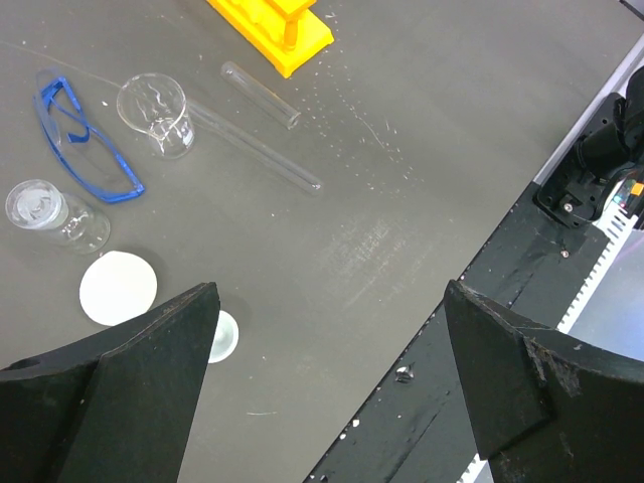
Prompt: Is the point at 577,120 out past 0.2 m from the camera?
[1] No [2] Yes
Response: 2

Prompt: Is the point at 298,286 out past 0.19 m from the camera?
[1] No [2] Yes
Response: 2

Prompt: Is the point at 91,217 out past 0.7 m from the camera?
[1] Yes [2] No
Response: 2

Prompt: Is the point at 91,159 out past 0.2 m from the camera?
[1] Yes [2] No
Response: 1

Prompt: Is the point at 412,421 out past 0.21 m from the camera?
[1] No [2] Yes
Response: 2

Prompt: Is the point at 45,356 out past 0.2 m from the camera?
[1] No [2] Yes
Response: 1

